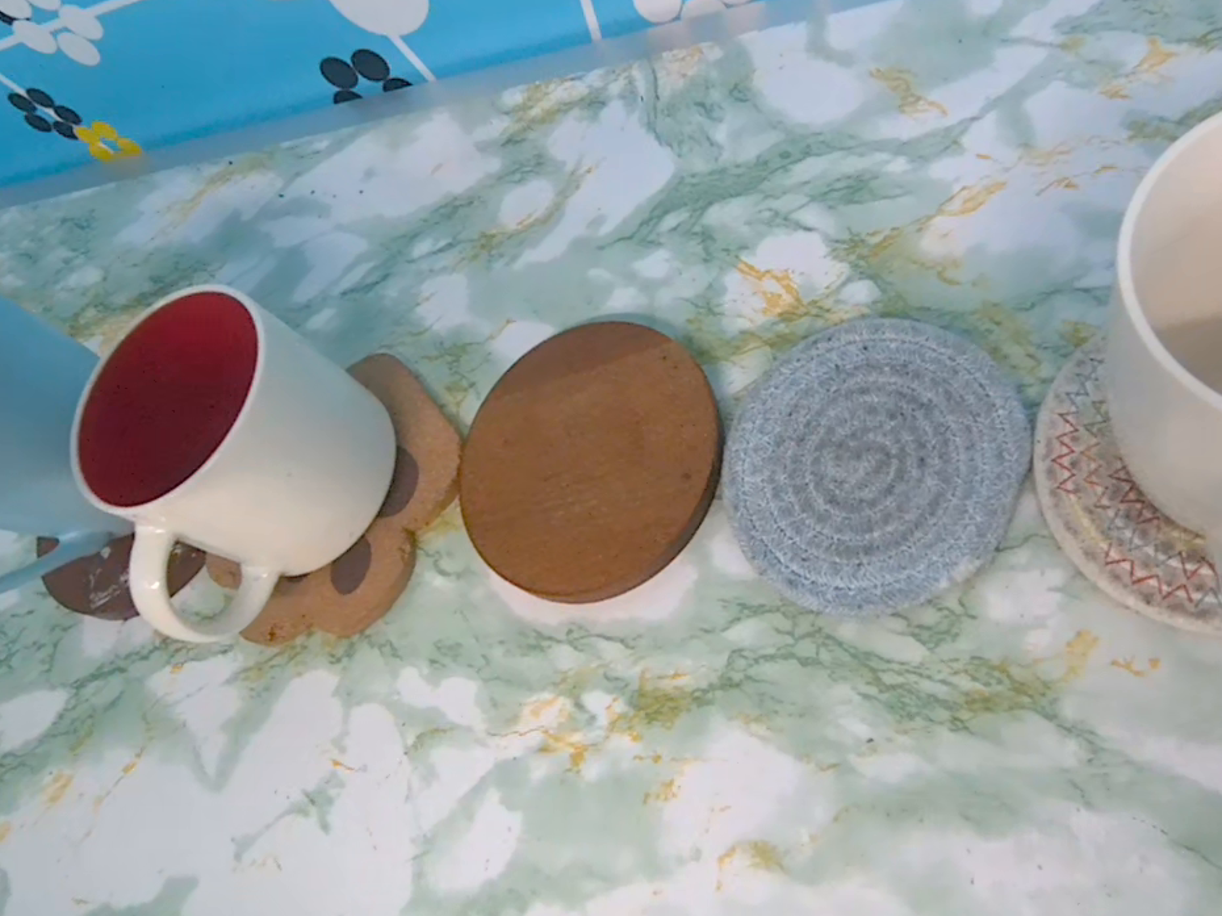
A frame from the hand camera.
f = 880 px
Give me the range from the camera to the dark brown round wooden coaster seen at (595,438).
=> 35.0 cm
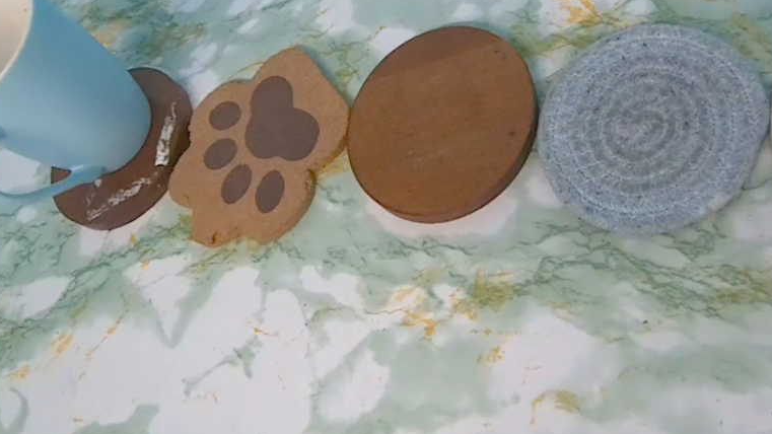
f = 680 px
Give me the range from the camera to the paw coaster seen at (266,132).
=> 42.6 cm
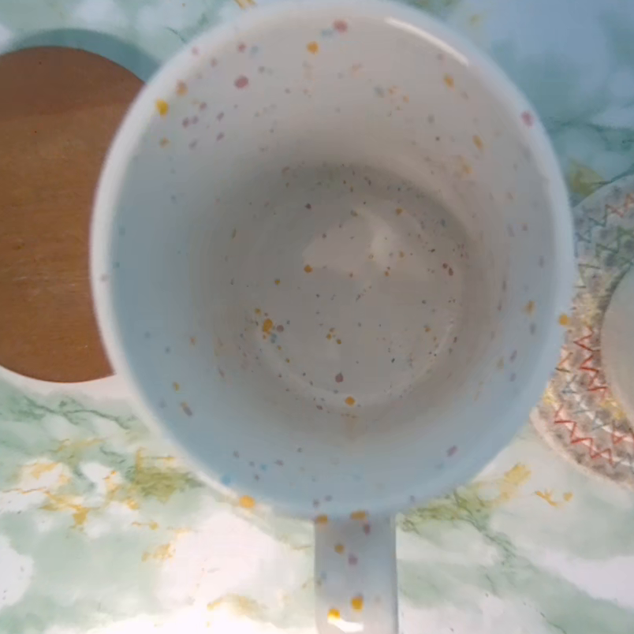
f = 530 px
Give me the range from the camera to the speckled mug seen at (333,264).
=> 18.8 cm
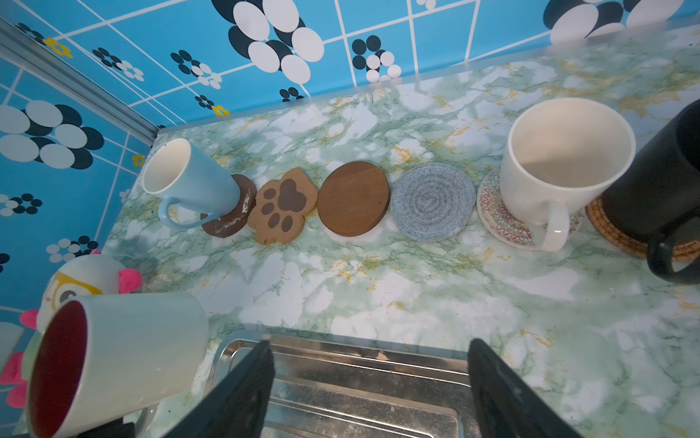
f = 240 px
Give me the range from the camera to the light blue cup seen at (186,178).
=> 33.1 cm
